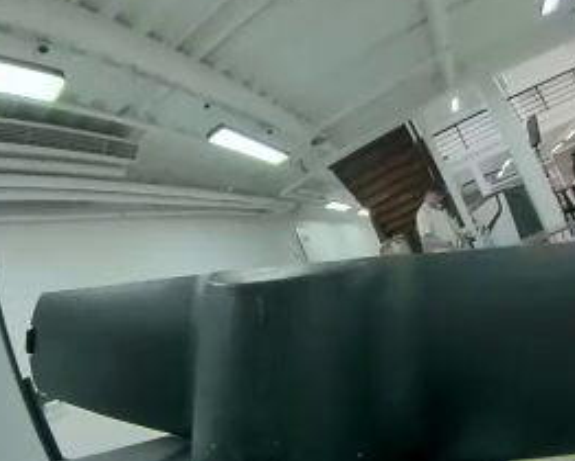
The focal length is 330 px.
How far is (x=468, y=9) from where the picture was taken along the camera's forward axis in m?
2.748

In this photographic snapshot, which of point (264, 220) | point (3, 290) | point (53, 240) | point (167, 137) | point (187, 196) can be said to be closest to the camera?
point (3, 290)

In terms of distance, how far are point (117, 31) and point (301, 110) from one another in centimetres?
219.4

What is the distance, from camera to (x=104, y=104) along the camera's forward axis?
7.624 feet

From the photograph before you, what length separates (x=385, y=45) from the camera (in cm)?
296.0

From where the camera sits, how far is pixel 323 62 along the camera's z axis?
2.955m

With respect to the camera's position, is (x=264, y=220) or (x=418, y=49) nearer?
(x=418, y=49)

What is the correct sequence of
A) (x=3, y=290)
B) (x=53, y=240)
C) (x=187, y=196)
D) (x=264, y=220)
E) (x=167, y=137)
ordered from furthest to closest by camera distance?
(x=264, y=220)
(x=187, y=196)
(x=167, y=137)
(x=53, y=240)
(x=3, y=290)

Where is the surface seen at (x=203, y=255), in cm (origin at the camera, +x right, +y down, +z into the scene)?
(-104.3, 30.2, 403.3)

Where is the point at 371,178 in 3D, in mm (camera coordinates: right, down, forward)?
(1367, -853, 5328)

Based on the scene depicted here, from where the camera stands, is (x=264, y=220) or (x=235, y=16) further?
(x=264, y=220)

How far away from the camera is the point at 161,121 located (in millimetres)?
2817

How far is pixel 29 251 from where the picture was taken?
240.7 cm

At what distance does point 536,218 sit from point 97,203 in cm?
502.3

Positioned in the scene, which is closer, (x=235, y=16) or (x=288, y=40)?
(x=235, y=16)

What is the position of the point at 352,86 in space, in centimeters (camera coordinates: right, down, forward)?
(69.0, -157.1, 348.8)

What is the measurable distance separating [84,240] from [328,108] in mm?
2926

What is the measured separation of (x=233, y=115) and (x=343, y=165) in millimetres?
2373

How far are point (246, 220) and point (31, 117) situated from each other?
10.964 ft

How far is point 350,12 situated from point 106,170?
7.810 feet

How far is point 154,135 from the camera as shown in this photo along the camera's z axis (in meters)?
2.926

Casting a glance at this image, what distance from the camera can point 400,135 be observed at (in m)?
4.654

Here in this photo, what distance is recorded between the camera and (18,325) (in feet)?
6.829
